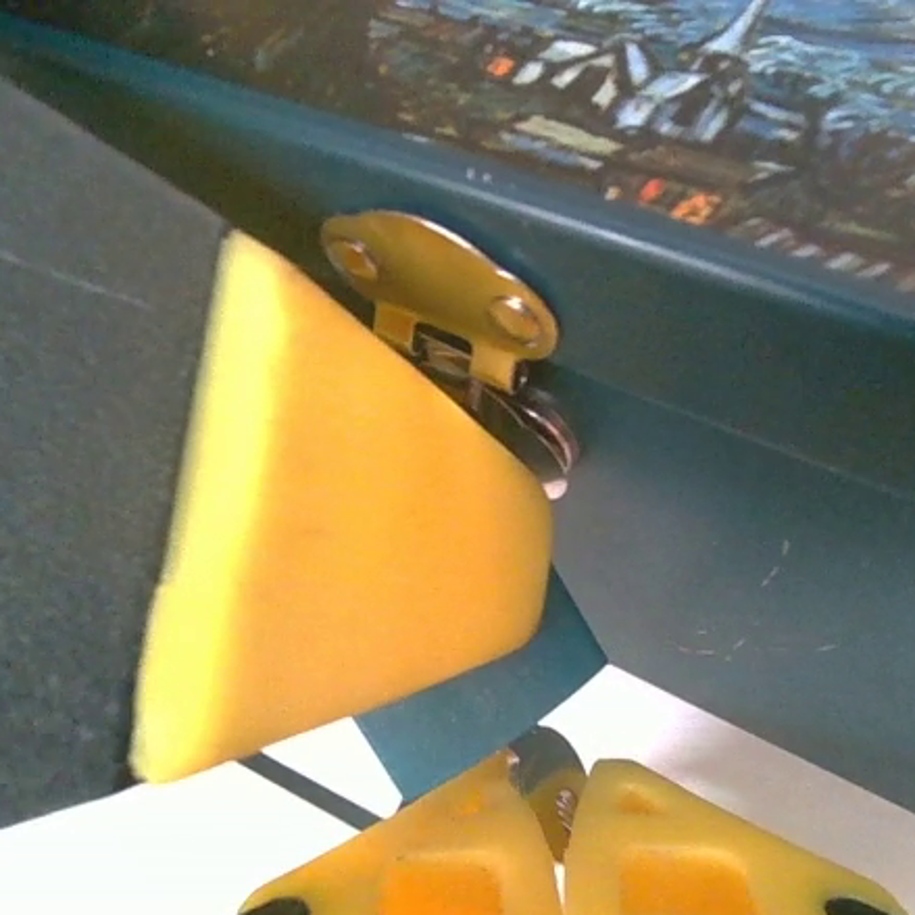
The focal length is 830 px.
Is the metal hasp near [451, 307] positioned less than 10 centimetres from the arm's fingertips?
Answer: Yes
